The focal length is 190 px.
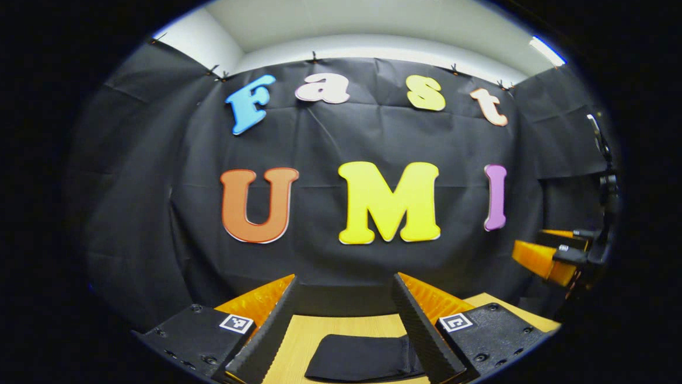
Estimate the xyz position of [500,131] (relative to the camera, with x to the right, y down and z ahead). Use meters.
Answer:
(0.789, -0.366, 0.633)

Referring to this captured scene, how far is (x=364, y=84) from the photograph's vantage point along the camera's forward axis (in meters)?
0.666

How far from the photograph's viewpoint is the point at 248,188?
619 millimetres

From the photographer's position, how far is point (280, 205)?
1.991ft

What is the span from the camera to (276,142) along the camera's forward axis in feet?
2.114

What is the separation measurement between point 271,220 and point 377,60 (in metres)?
0.930

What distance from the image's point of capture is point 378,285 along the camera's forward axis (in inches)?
22.39

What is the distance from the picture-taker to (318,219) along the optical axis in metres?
0.593

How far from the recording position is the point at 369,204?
1.924ft

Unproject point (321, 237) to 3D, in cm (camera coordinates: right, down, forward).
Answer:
(-6.5, 16.6, 58.1)

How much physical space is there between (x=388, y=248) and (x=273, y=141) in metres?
0.592

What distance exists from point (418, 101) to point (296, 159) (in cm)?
56.3

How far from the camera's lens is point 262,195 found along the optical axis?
61.8cm

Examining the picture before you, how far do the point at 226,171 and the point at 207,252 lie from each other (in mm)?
378
